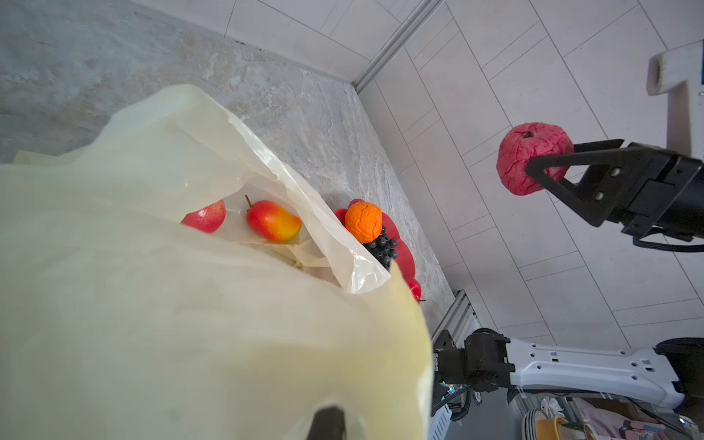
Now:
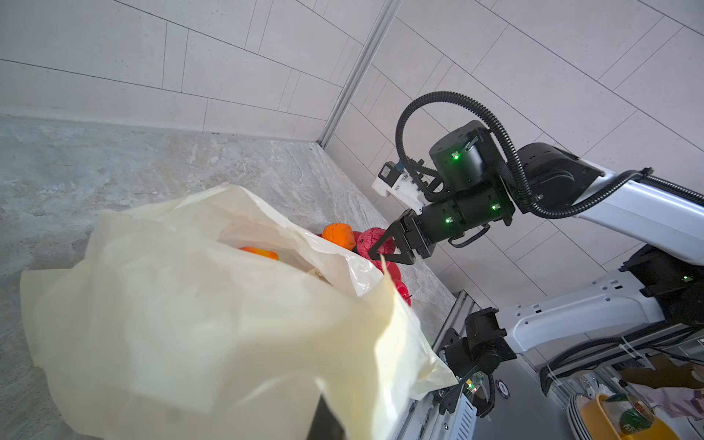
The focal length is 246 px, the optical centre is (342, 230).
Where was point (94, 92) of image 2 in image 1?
out of view
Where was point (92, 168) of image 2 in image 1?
[77, 56]
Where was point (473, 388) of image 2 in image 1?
[452, 392]
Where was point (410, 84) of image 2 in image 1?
[484, 47]
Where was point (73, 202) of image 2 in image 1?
[50, 103]
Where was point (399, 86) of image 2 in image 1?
[469, 45]
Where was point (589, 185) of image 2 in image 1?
moved
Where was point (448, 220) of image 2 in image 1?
moved
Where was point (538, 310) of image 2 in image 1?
[555, 359]
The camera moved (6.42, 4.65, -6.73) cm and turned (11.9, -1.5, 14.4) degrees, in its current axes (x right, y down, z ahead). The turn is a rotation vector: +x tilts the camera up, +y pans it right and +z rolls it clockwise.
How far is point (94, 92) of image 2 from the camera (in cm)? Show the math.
In image 1: out of view, so can't triangulate
Depth by eye ≈ 45.5 cm
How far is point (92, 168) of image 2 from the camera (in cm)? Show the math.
In image 1: (77, 56)
Lens distortion: small, but non-square pixels can throw off triangulation
Depth by eye ≈ 39.5 cm
